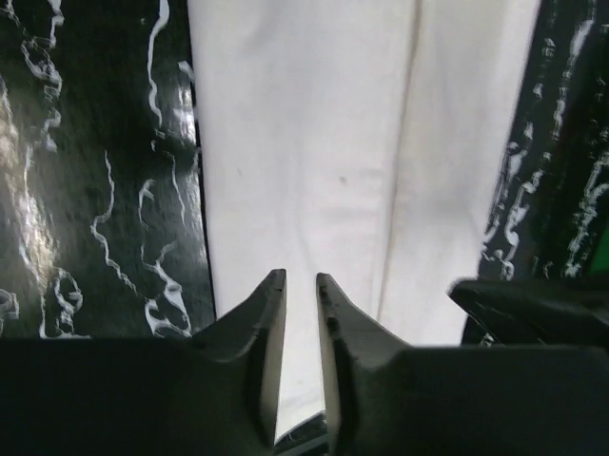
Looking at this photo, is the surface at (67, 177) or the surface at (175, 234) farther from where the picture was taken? the surface at (175, 234)
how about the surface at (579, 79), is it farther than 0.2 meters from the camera yes
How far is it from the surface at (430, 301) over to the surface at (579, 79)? around 0.237 meters
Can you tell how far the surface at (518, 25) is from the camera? around 0.267 meters
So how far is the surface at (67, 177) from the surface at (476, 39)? around 0.269 meters
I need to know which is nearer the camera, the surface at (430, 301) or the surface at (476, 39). the surface at (476, 39)
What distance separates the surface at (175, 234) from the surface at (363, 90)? around 0.145 meters
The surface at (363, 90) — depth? around 0.233 meters
